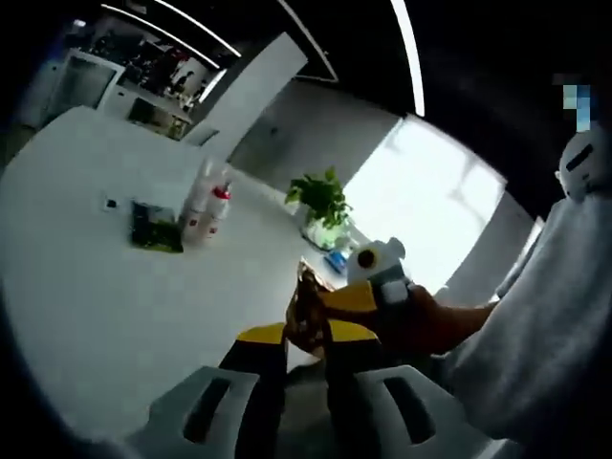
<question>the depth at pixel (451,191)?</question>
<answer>203 cm</answer>
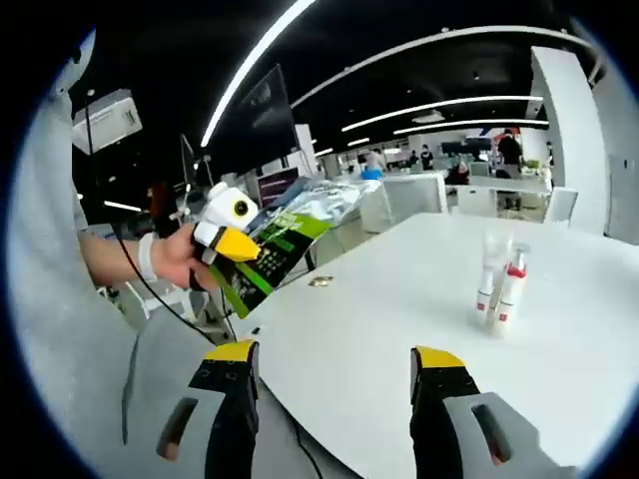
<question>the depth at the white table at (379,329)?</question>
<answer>40 cm</answer>
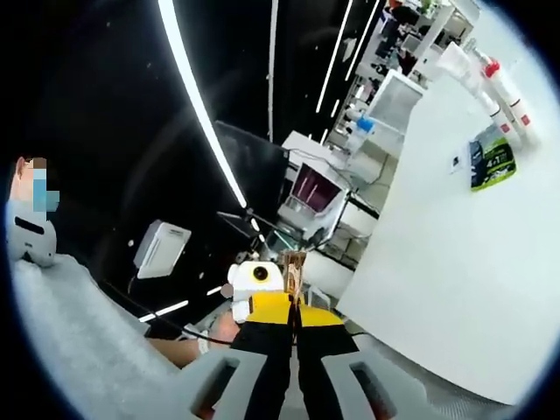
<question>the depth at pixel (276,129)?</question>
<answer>411 cm</answer>
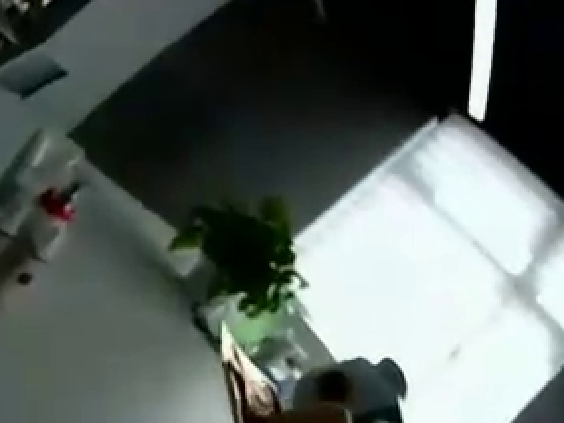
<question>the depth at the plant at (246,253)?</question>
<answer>116 cm</answer>
